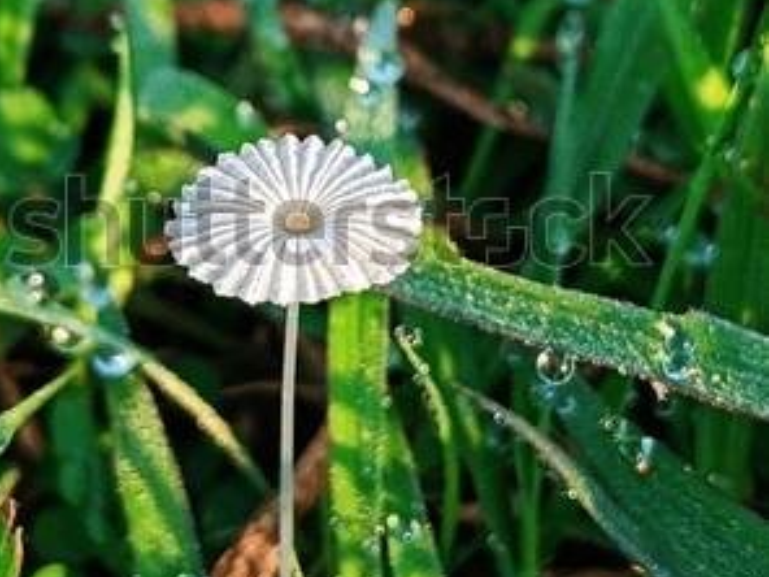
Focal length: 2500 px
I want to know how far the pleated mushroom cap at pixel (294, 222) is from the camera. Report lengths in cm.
18.9
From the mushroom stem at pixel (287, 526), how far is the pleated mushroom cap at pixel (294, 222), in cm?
2.6
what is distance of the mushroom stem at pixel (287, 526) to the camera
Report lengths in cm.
19.8
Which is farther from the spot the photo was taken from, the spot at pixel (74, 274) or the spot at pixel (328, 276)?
spot at pixel (74, 274)
